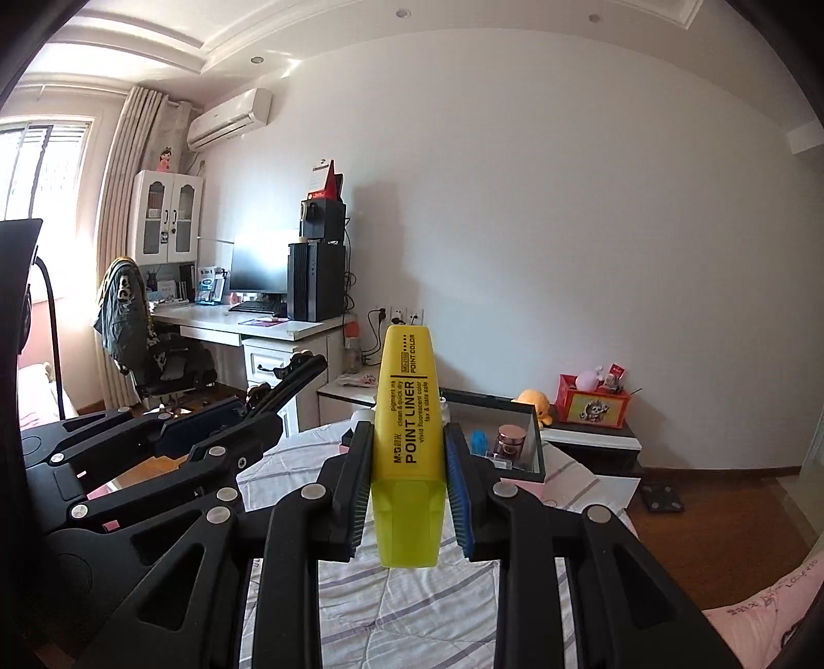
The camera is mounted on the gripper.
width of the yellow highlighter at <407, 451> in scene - 2.4 cm.
